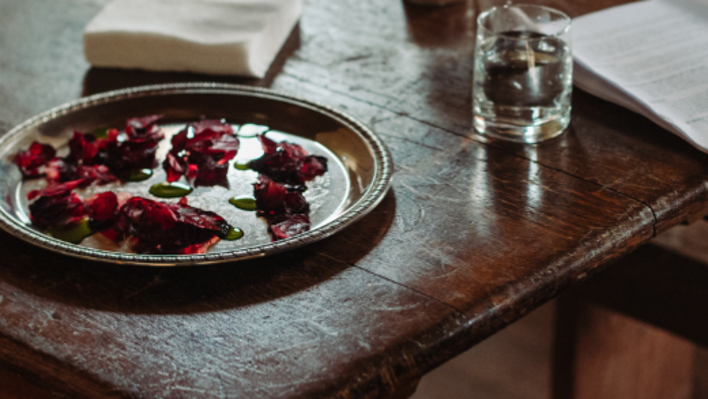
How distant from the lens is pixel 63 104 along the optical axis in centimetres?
113

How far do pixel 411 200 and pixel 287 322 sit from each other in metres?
0.17

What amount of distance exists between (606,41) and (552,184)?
10.3 inches

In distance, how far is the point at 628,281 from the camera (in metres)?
1.54

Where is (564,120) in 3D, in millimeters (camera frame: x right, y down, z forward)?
(169, -64, 1059)

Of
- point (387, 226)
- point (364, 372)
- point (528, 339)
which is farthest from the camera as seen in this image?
point (528, 339)

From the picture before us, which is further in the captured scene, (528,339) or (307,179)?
(528,339)

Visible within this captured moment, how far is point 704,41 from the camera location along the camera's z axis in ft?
3.93

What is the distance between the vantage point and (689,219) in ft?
3.29

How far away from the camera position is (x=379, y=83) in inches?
45.6

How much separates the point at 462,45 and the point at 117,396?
1.85ft

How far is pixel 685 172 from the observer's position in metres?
0.99

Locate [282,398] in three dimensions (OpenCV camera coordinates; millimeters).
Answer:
(-41, 115, 774)

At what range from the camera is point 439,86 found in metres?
1.15

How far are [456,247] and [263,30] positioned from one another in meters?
0.36

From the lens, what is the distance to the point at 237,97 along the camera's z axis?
112cm

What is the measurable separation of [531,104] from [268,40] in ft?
0.91

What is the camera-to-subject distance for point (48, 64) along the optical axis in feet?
4.04

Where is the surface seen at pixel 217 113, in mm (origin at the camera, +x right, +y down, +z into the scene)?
(-113, -71, 1116)

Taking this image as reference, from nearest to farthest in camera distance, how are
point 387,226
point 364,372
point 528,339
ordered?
point 364,372, point 387,226, point 528,339

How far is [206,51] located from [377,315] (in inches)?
16.2

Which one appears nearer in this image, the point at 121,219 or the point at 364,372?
the point at 364,372
